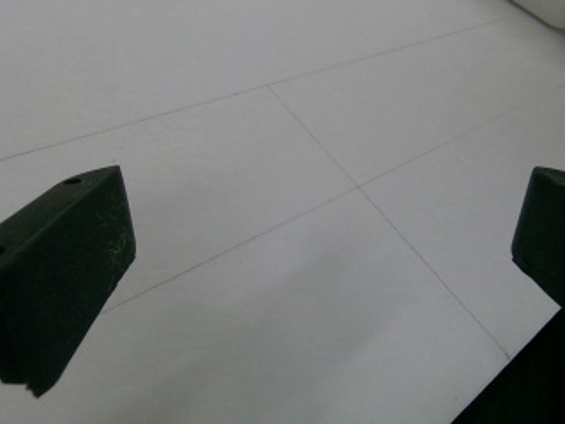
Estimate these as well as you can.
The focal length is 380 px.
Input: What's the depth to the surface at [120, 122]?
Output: about 8.2 inches
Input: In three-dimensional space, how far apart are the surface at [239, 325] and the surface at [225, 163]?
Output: about 3.4 inches
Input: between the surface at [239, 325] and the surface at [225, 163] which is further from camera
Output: the surface at [225, 163]
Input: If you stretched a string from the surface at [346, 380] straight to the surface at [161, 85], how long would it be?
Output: about 7.4 inches
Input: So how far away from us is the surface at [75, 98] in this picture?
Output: about 8.4 inches
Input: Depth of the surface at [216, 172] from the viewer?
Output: about 7.8 inches
